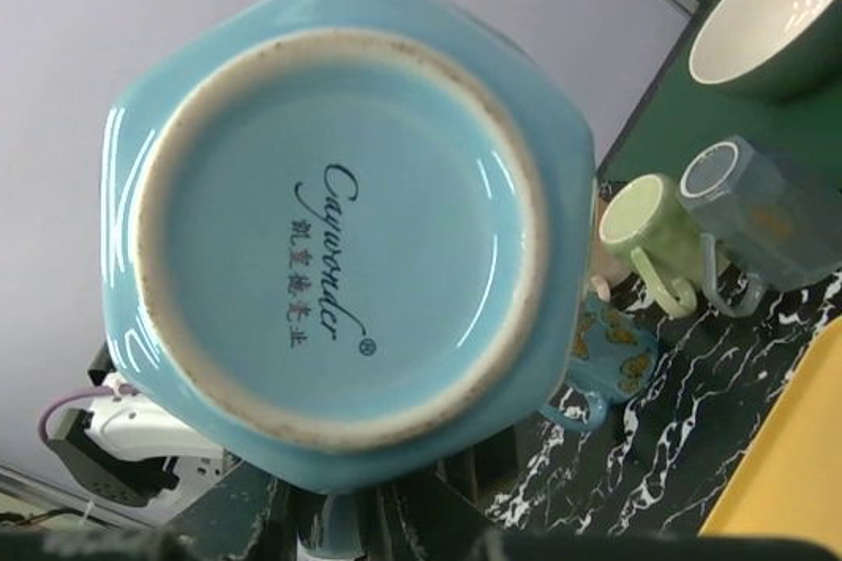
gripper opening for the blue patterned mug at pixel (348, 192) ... 7 cm
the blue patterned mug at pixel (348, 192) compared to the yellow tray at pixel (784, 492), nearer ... the blue patterned mug
